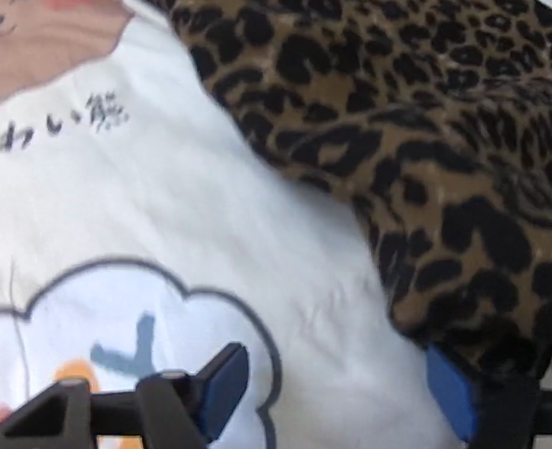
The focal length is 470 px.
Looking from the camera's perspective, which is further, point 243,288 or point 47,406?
point 243,288

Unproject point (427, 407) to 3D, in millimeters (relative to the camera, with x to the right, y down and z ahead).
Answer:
(62, 77, 174)

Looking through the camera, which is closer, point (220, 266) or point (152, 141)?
point (220, 266)

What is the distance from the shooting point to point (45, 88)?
23.1cm

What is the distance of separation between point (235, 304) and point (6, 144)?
150mm

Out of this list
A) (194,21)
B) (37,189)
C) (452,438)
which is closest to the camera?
(452,438)

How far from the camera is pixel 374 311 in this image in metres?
0.194

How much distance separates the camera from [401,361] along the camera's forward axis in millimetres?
183

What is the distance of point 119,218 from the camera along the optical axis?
0.664 feet

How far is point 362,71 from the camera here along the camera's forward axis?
24.8 cm

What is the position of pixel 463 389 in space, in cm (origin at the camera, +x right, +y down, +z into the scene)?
(4.4, 4.0, 9.8)

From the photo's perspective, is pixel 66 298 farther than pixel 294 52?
No

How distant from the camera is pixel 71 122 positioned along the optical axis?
0.223 metres

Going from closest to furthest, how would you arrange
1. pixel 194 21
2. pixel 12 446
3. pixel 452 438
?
pixel 12 446
pixel 452 438
pixel 194 21

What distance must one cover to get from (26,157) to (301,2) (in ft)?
0.586

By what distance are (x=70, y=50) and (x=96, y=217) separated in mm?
119

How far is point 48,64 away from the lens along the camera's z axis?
23.9 cm

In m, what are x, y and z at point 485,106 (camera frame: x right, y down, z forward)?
(0.112, -0.065, 0.224)

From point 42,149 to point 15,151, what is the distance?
16mm

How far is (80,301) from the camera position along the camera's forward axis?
0.598ft

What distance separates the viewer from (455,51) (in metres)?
0.290

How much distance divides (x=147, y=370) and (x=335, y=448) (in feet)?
0.263

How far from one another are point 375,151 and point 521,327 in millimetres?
90
